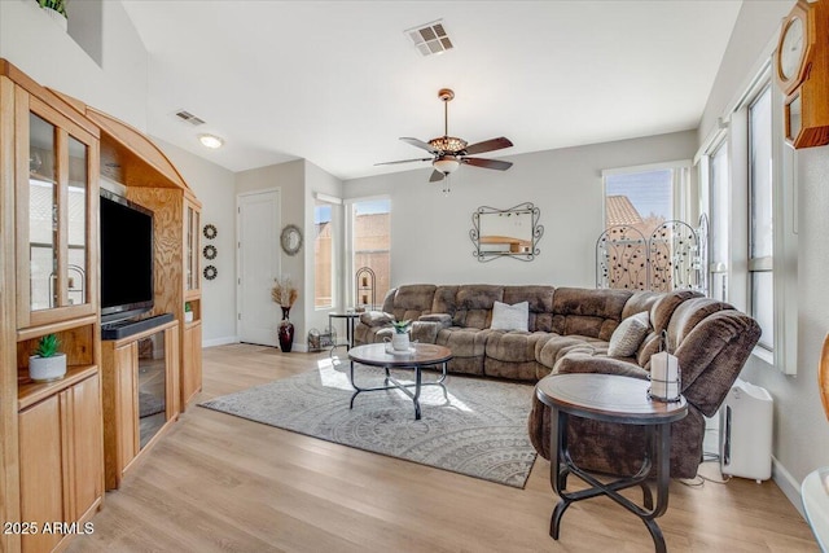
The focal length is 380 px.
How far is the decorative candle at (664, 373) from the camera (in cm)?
163.9
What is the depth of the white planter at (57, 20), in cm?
239.5
